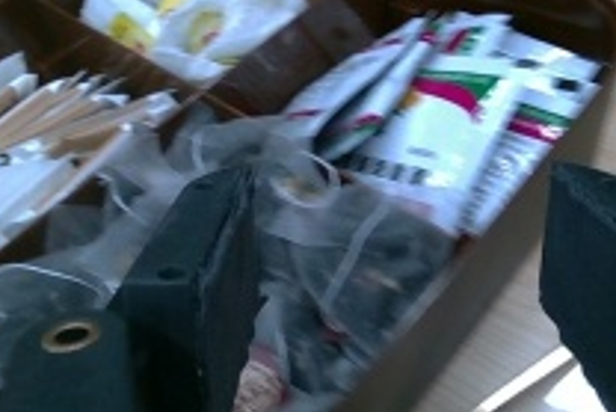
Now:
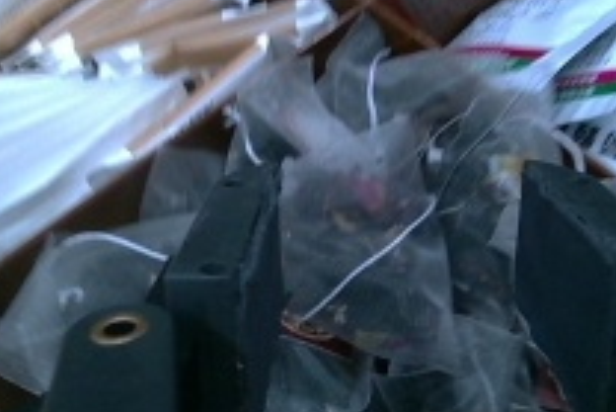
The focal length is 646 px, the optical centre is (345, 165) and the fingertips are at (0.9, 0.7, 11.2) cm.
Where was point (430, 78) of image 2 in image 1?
[239, 136]
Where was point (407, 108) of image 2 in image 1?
[219, 157]
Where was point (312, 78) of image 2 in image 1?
[159, 146]
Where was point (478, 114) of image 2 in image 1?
[271, 155]
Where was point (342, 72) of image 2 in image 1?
[181, 141]
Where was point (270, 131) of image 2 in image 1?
[132, 185]
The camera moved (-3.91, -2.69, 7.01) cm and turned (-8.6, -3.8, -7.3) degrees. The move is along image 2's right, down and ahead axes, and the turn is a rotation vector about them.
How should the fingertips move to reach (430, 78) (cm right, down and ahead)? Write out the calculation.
In image 1: (239, 136)
Lens distortion: small
Corrected for the turn = (239, 136) rotated by (8.6, 3.8, 7.3) degrees = (292, 28)
Shift in x = 292 - 430 = -138 px
Pixels from centre = 292 - 345 = -53 px
Depth = (focal length * move right - pixels from centre * move ahead) / shift = (646 * (-3.91) - (-53) * 7.01) / (-138) = (-2525.86 - (-371.53)) / (-138) = -2154.33 / (-138) = 15.6 cm
Right of the camera = (x - centre x) * depth / focal length = (430 - 345) * 15.6 / 646 = 2.1 cm
Down from the camera = (y - centre y) * depth / focal length = (78 - 165) * 15.6 / 646 = -2.1 cm
Offset = (right, down, depth) - fingertips = (2.1, -2.1, 15.6) - (0.9, 0.7, 11.2) = (1.2, -2.8, 4.4) cm
If I closed now, would that point be between the fingertips? no
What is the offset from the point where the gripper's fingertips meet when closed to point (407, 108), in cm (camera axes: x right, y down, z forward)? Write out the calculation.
In image 1: (219, 157)
Lens distortion: small
Corrected for the turn = (219, 157) rotated by (8.6, 3.8, 7.3) degrees = (270, 47)
Shift in x = 270 - 407 = -137 px
Pixels from centre = 270 - 345 = -75 px
Depth = (focal length * move right - pixels from centre * move ahead) / shift = (646 * (-3.91) - (-75) * 7.01) / (-137) = (-2525.86 - (-525.75)) / (-137) = -2000.11 / (-137) = 14.6 cm
Right of the camera = (x - centre x) * depth / focal length = (407 - 345) * 14.6 / 646 = 1.4 cm
Down from the camera = (y - centre y) * depth / focal length = (108 - 165) * 14.6 / 646 = -1.3 cm
Offset = (right, down, depth) - fingertips = (1.4, -1.3, 14.6) - (0.9, 0.7, 11.2) = (0.5, -2.0, 3.4) cm
If I closed now, would that point be between the fingertips? no
